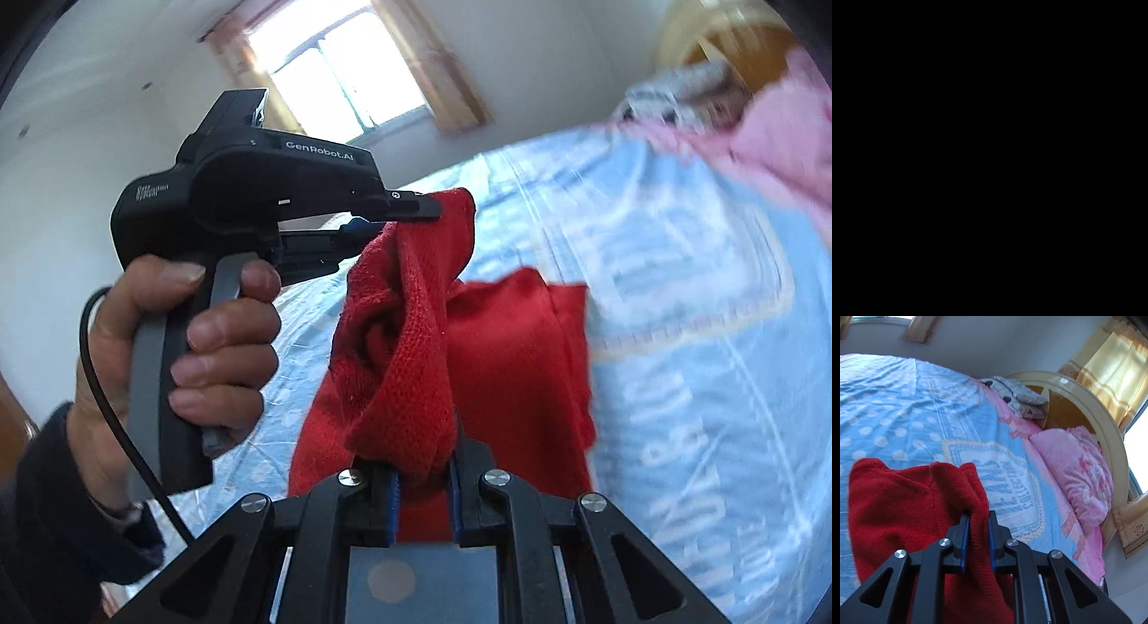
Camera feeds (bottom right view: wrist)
So how far away from us is the grey patterned pillow located at (1021, 396) in this picture? A rough figure will do. Reply in plain English.
=> About 39 inches.
Estimate the camera's range to the pink pillow located at (1078, 470). A rough figure will do. Reply in plain English.
=> I'd estimate 24 inches.
What distance is the blue polka-dot bedsheet located at (888, 415) from the camera at? A rough figure will do. Reply in plain English.
=> It's about 11 inches away.
Estimate how far from the lens point (977, 442) is. A rough figure will do. Reply in plain English.
=> 17 inches.
How far is the pink pillow located at (1078, 470) from the grey patterned pillow located at (1021, 396)? A rough figure will do. Reply in plain English.
=> Somewhere around 27 inches.
How far apart, point to point, are the blue polka-dot bedsheet located at (888, 415) and point (977, 442)? A rough figure will do. Reply in plain English.
=> They're about 10 inches apart.
Give me the range from the camera to point (931, 407). A rough figure will do. Reply in plain English.
=> It's 16 inches away.
please estimate depth for point (1035, 420)
A rough figure will do. Reply in plain English.
=> 44 inches, roughly.
